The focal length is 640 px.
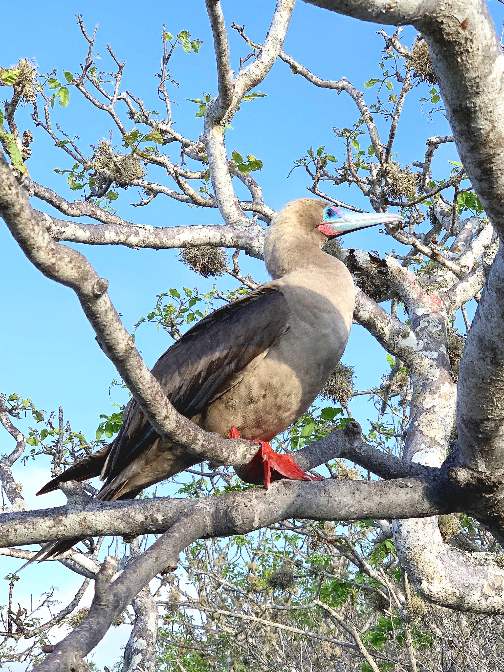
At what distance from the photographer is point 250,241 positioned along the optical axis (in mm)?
5824

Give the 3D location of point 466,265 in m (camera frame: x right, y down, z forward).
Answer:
(2.13, -0.70, 6.33)

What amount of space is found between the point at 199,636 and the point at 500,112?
37.3ft

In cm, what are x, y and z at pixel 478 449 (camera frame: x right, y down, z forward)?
(110, 55, 308)

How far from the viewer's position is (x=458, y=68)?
1957mm

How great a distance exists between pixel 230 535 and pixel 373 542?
137 inches

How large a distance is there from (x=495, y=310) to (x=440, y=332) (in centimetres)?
294

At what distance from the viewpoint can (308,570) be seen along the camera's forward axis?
6949mm

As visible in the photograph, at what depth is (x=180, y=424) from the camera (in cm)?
241

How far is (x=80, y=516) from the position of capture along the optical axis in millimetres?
2908

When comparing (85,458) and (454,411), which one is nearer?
(85,458)

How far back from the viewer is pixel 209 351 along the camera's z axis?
12.8 ft

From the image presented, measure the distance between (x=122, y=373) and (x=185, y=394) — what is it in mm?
1721

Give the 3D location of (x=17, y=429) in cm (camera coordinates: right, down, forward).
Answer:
(-268, 107, 729)

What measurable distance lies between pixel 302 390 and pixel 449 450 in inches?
71.6

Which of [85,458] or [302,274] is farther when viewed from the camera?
[302,274]

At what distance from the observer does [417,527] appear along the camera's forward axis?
4242 mm

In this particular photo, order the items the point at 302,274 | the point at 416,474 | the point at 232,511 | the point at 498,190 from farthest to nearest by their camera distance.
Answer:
the point at 302,274 > the point at 416,474 > the point at 232,511 > the point at 498,190

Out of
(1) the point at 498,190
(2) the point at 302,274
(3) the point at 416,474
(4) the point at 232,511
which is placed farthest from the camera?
(2) the point at 302,274

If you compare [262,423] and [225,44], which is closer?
[262,423]

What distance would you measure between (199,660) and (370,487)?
35.7 feet

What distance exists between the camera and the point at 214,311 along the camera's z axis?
425cm

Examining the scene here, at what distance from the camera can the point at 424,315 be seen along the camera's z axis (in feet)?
18.1
